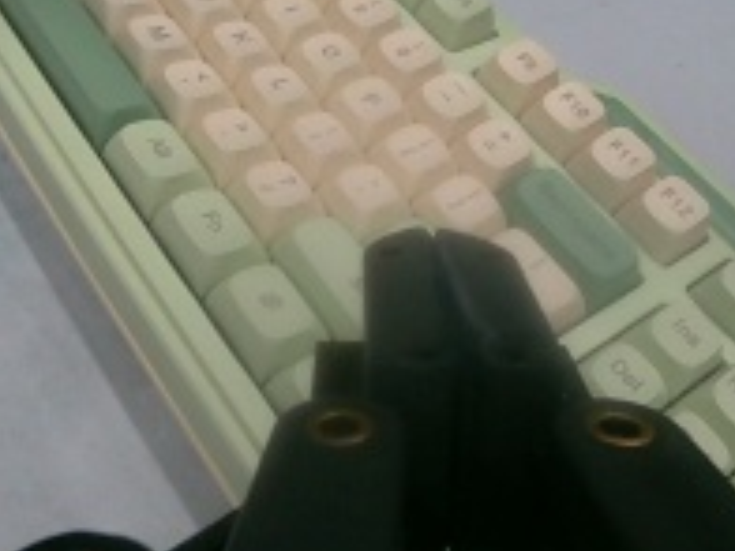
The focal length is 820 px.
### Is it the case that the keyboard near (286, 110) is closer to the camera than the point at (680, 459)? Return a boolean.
false

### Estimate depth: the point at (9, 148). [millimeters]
I'd estimate 205 millimeters.

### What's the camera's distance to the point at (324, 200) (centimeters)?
About 19 centimeters.

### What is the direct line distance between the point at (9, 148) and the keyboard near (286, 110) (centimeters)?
Looks like 7 centimeters.

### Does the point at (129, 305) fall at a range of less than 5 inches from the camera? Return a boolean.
false

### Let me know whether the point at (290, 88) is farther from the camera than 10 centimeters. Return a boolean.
true

